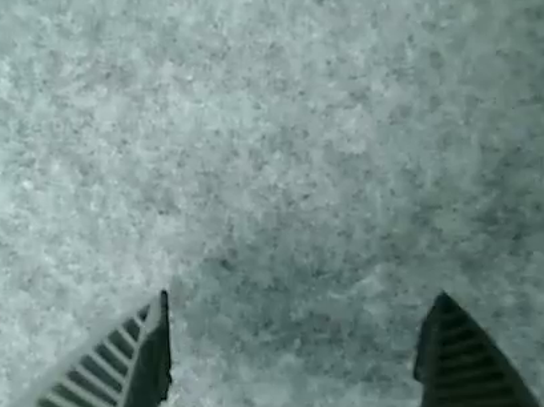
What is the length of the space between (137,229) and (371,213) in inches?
2.02

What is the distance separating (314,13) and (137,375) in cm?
8.0

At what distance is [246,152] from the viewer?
0.130 m

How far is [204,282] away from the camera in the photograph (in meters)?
0.132

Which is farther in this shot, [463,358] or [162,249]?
[162,249]

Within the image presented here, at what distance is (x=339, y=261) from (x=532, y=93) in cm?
5.2

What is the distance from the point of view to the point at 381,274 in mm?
132

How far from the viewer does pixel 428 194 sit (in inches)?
5.15

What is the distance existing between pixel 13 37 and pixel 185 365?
0.081 metres

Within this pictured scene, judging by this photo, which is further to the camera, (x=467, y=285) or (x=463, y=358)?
(x=467, y=285)

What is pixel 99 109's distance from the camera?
13.0cm

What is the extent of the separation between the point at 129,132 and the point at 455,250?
0.245 feet

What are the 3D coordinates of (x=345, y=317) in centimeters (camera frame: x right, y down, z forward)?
(1.6, 2.5, 13.3)

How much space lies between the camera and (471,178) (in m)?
0.130

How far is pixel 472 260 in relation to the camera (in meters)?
0.132

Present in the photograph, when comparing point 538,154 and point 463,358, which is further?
point 538,154

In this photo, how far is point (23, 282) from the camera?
0.132 metres

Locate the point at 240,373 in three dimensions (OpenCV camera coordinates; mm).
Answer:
(-7, 38, 134)

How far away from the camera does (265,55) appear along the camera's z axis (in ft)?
0.423

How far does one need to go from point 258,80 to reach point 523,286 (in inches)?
2.83

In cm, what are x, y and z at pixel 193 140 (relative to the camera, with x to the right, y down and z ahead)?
(-1.7, -1.4, 13.0)
